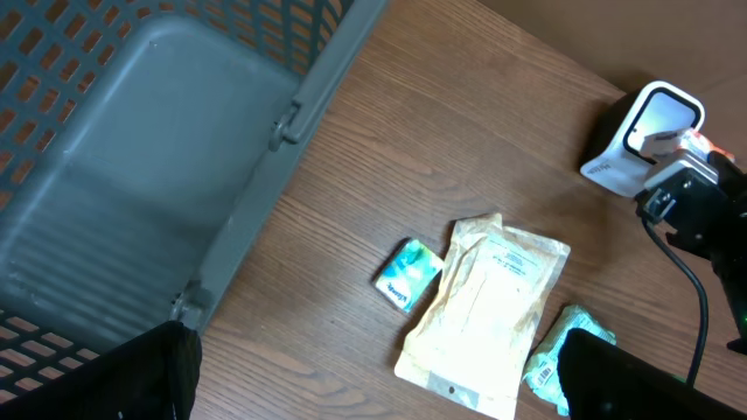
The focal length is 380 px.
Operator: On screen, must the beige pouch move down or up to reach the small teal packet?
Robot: up
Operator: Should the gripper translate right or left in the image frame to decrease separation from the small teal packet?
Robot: right
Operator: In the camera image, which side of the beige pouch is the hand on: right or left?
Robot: left
